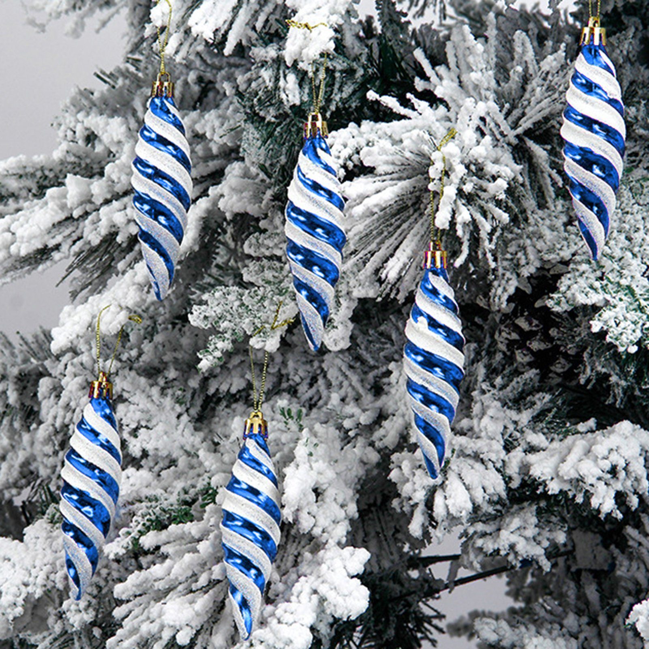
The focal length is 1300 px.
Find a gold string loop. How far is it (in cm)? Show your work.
Pixel: (442, 176)
Endpoints: (431, 243), (451, 128)
Span in the image = sqrt((451 - 431)^2 + (243 - 128)^2) = 117 px
True span ≈ 6.5 cm
Depth = focal length * true span / span in the image = 1300 * 6.5 / 117 = 72.2 cm
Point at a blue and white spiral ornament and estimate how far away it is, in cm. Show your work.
Pixel: (594, 136)
Endpoints: (594, 18), (594, 257)
Span in the image = 257 - 18 = 239 px
True span ≈ 12.9 cm
Depth = focal length * true span / span in the image = 1300 * 12.9 / 239 = 70.2 cm
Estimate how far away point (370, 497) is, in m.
0.871
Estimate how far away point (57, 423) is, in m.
0.910
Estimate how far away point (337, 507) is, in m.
0.791
